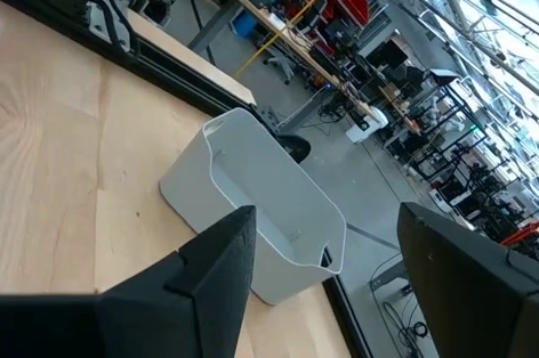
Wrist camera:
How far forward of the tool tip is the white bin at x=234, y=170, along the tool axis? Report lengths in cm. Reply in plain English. Projected onto the approach axis, the distance from the fingertips to the white bin at x=234, y=170 comes to 33.9 cm.
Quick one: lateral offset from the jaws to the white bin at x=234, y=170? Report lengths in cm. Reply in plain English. Laterally, the white bin at x=234, y=170 lies away from the gripper tips by 8.4 cm left.
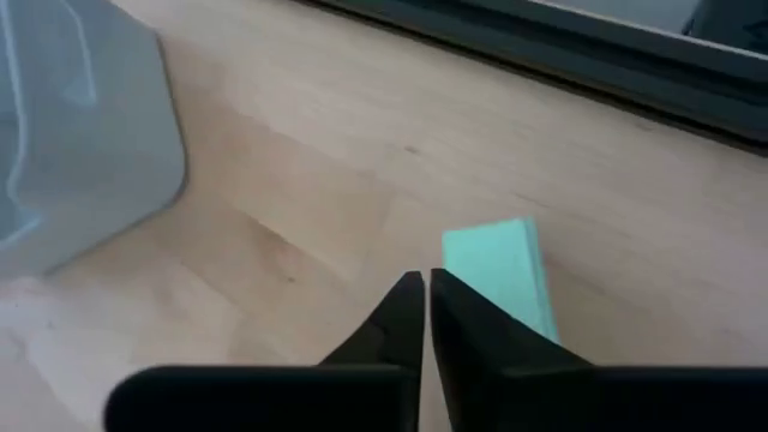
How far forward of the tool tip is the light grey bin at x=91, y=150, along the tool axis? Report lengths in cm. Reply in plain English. Projected onto the approach axis, the distance from the fingertips to the light grey bin at x=91, y=150 comes to 7.6 cm.
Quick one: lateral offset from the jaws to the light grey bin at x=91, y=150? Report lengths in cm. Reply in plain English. Laterally, the light grey bin at x=91, y=150 lies away from the gripper tips by 14.4 cm left.
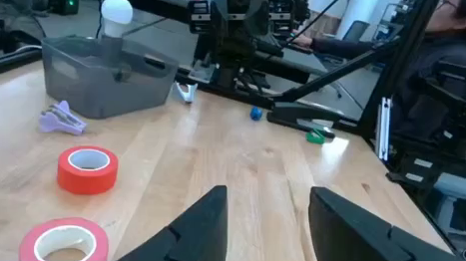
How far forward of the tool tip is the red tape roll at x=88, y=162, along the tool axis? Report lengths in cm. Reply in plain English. Projected onto the approach axis, the distance from the fingertips to the red tape roll at x=88, y=162 comes to 22.5 cm.
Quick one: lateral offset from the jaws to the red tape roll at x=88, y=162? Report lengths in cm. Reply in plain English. Laterally, the red tape roll at x=88, y=162 lies away from the gripper tips by 17.3 cm left.
